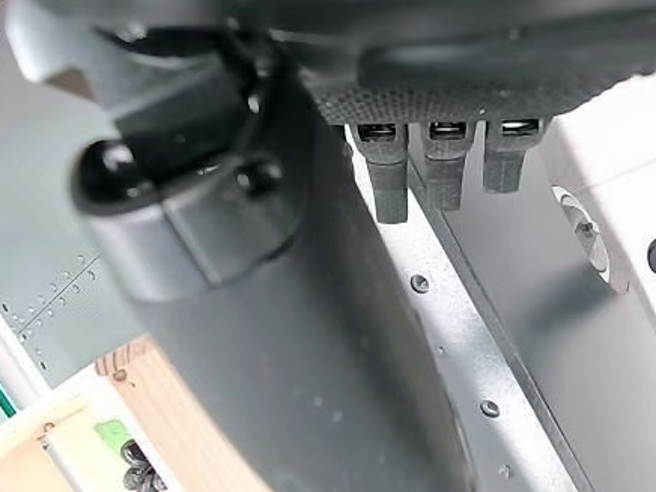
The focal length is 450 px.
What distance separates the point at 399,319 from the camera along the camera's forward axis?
0.225 ft

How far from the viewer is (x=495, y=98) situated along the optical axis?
7.2cm

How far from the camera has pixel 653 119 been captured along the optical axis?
49.8 centimetres

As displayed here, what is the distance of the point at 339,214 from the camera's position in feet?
0.20

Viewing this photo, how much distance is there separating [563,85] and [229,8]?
0.05m

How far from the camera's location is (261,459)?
6.6 centimetres

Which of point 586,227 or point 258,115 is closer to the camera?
point 258,115

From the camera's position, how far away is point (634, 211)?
53.0cm

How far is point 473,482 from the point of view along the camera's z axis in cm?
8.0

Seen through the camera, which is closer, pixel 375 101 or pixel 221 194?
pixel 221 194

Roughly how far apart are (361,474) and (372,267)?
0.104 ft

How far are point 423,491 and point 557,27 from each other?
0.07 meters

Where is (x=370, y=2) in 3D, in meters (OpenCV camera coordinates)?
(0.004, -0.025, 0.046)

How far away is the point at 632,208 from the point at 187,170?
2.042 feet

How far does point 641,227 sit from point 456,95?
59.5 cm

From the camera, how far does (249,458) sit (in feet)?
0.22

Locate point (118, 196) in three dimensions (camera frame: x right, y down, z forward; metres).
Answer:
(-0.024, -0.006, 0.056)

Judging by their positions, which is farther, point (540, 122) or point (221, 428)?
point (540, 122)

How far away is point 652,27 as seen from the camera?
0.150 feet

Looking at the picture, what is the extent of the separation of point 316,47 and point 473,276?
0.22 meters

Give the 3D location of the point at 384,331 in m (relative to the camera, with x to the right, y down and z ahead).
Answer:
(0.008, 0.013, 0.066)

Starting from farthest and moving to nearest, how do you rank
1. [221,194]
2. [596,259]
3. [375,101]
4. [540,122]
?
[596,259] > [540,122] > [375,101] > [221,194]

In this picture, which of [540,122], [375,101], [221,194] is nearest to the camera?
[221,194]
